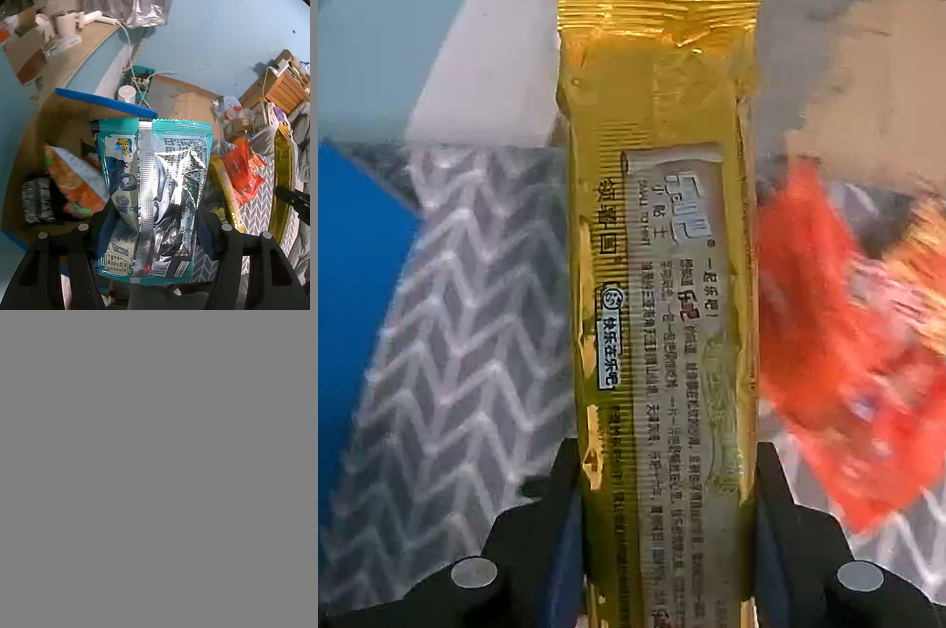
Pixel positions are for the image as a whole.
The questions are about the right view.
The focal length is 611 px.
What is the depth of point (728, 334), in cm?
10.7
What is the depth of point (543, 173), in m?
0.351
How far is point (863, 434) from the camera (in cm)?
23.6
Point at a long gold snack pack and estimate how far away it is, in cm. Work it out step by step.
Pixel: (661, 312)
Edge pixels: (578, 437), (754, 436)
Size in pixels = sqrt((754 - 578)**2 + (437 - 436)**2) = 176 px
True size ~ 3.1 cm
Depth = focal length * true size / size in pixels = 611 * 3.1 / 176 = 10.8 cm
